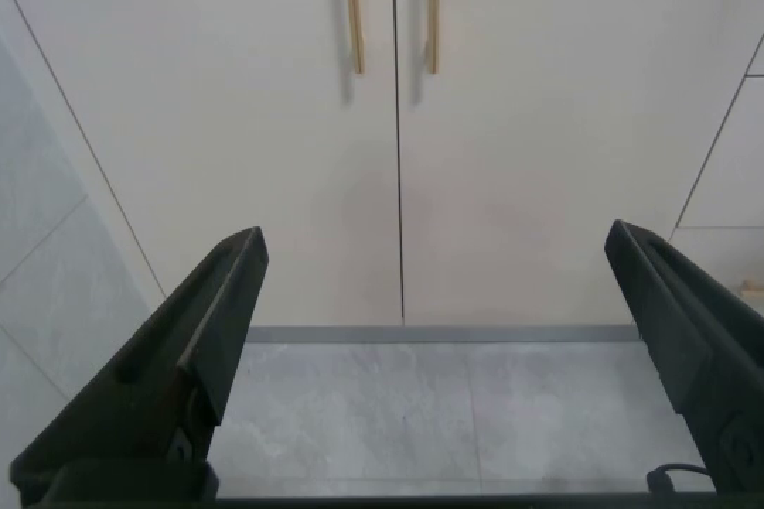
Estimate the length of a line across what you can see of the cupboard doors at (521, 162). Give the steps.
True span ≈ 40.4 cm
Edges: (402, 162), (703, 162)
Apparent span = 703 − 402 = 301 px
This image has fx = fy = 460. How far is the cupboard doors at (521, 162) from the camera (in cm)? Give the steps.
Depth = focal length × true span / apparent span = 460 × 40.4 / 301 = 61.7 cm
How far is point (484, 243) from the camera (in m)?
0.712
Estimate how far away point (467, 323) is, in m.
0.838
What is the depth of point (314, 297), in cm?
79.7
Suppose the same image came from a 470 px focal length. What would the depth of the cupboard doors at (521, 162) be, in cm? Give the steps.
Depth = focal length × true span / apparent span = 470 × 40.4 / 301 = 63.1 cm
